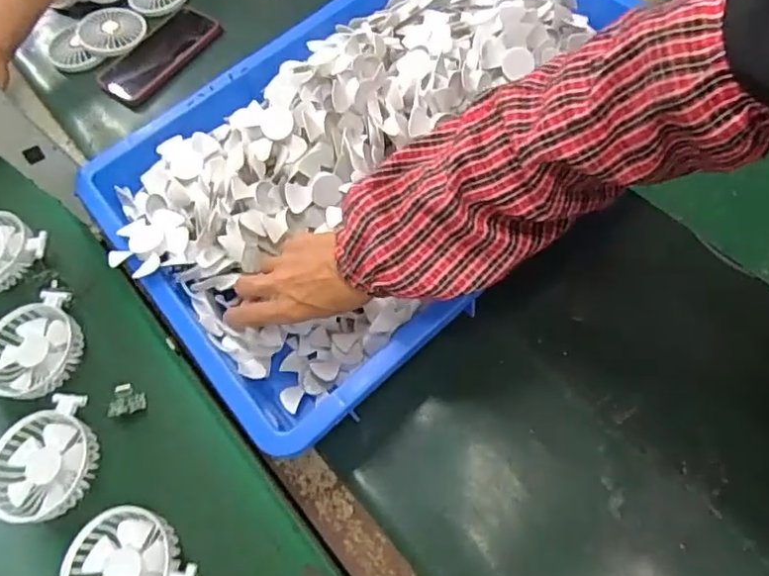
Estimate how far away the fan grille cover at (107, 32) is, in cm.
79.7
